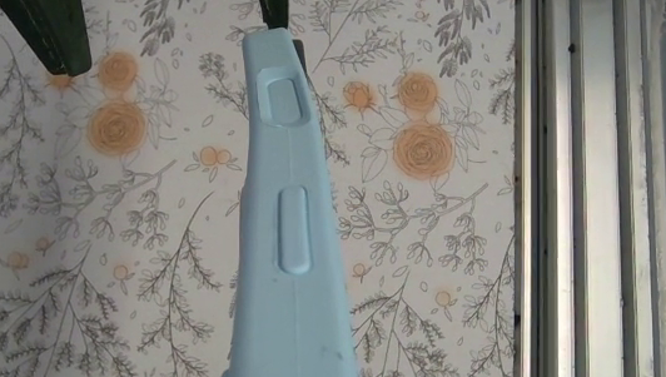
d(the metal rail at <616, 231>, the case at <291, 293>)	35.3 cm
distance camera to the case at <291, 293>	6.3 cm
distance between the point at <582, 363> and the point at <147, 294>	27.2 cm
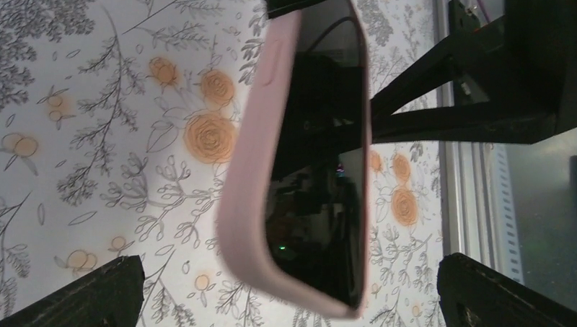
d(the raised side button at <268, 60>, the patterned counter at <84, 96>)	15.0 cm
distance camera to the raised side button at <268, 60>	8.9 cm
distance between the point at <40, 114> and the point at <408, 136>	19.5 cm
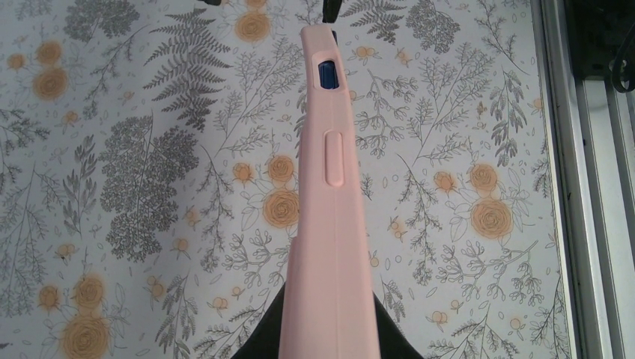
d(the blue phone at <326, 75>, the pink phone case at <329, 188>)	4.9 cm
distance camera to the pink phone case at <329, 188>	6.5 cm
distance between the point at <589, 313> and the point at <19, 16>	68.9 cm
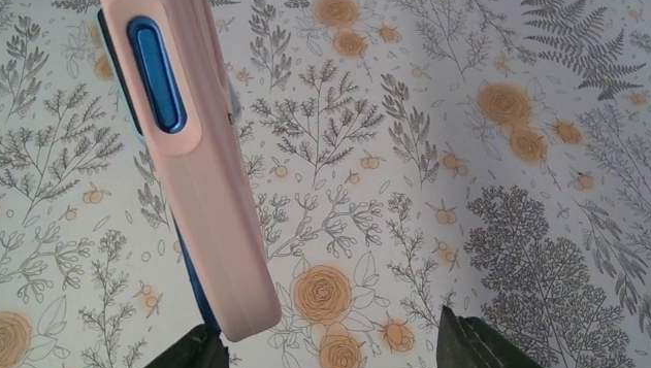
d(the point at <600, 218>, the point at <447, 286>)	13.4 cm
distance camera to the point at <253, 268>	8.0 cm
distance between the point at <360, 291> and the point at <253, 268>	22.7 cm
